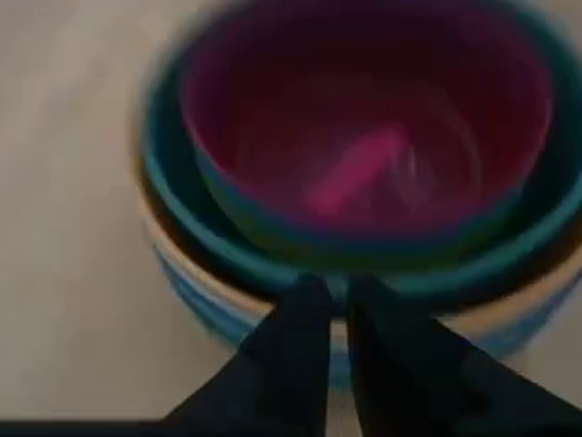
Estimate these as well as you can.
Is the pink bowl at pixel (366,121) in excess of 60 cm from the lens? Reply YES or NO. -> NO
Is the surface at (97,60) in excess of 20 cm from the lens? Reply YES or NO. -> YES
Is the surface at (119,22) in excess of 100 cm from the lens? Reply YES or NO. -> NO
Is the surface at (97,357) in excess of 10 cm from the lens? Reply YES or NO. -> YES
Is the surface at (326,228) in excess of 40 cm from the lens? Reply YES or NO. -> NO
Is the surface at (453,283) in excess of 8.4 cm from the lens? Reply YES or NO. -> YES
